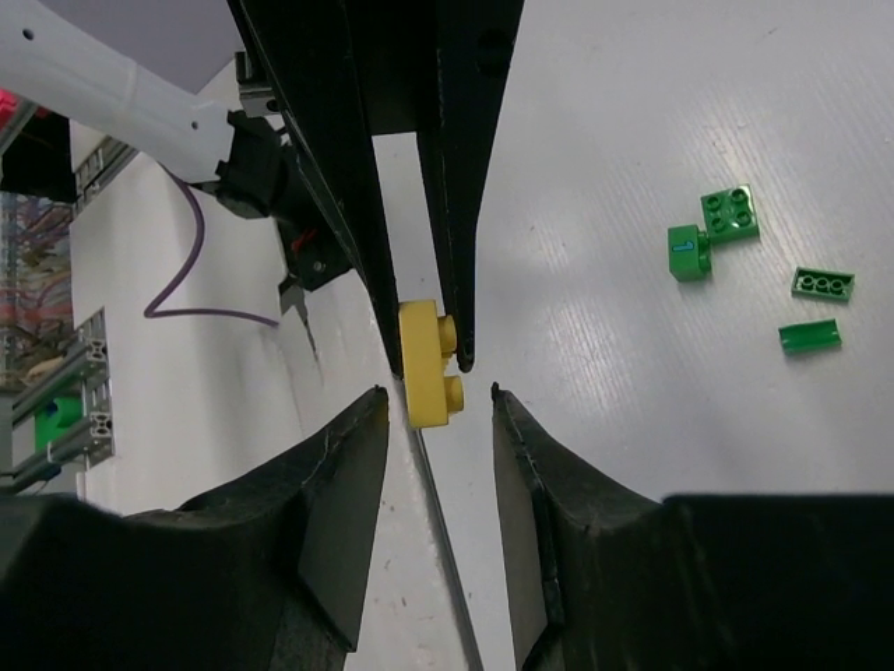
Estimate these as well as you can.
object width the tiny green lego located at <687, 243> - 2.7 cm
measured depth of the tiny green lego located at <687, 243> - 37.2 cm
